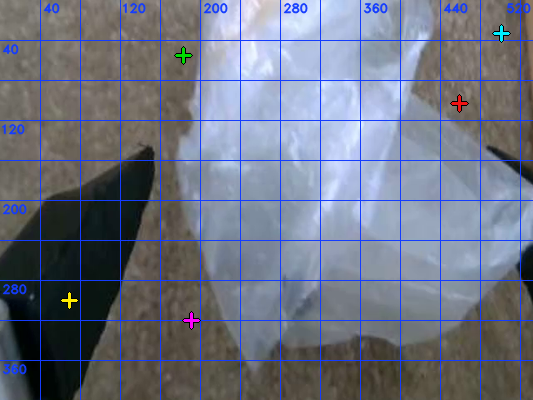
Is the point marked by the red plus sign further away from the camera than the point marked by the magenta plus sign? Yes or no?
Yes.
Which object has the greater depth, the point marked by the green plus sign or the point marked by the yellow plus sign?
The point marked by the green plus sign is further.
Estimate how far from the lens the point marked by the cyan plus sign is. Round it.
The camera is 8in from the point marked by the cyan plus sign.
